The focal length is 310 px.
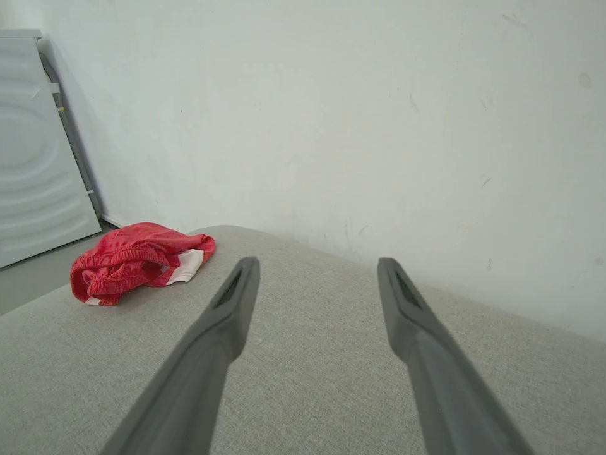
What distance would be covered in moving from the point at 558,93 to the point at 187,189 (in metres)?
0.936

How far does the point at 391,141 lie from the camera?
1.630 feet

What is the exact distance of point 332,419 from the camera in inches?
9.41

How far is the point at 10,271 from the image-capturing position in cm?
134.9

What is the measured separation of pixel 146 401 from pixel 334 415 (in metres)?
0.220

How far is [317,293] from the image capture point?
39.9 cm

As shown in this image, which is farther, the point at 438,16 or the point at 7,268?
the point at 7,268

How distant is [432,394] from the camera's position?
0.064m

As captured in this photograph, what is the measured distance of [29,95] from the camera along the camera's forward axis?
1239 millimetres

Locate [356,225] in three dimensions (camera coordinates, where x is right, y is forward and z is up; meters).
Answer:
(0.106, 0.613, 0.002)

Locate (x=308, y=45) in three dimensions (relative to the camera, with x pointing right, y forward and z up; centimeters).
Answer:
(1.0, 53.0, 31.1)

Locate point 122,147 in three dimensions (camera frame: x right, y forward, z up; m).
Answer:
(-0.675, 1.189, 0.298)

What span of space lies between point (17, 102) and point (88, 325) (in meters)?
1.344

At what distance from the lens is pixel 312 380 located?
273mm

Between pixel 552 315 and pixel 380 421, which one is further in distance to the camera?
pixel 552 315

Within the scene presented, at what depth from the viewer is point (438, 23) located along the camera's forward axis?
0.392 meters

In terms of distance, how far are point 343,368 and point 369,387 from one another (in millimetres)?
29

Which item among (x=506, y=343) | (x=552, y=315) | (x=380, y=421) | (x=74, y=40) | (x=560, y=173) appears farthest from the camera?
(x=74, y=40)

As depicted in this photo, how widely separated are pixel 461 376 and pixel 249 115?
701 mm

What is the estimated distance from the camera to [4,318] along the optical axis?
0.444 meters

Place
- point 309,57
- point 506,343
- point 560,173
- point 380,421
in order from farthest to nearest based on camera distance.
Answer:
point 309,57, point 560,173, point 506,343, point 380,421

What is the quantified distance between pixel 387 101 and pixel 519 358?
382 mm

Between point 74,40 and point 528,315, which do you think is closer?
point 528,315
